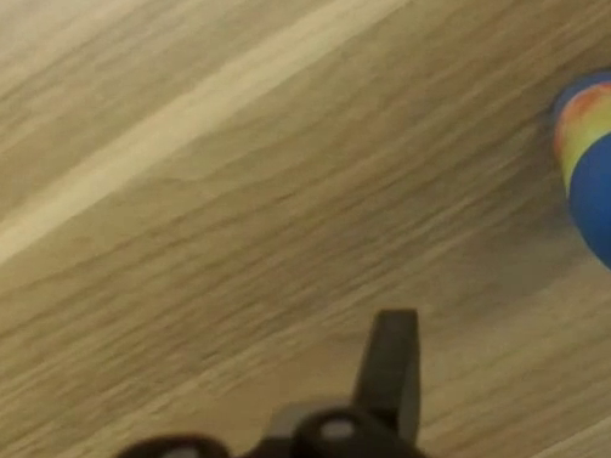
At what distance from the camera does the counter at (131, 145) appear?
It's about 27.2 cm away.

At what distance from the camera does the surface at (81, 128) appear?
It's about 27.2 cm away.

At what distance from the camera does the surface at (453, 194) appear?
It's about 26.3 cm away.

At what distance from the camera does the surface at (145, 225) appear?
It's about 28.3 cm away.

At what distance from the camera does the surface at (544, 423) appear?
It's about 29.4 cm away.

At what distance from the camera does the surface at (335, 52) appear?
It's about 25.1 cm away.

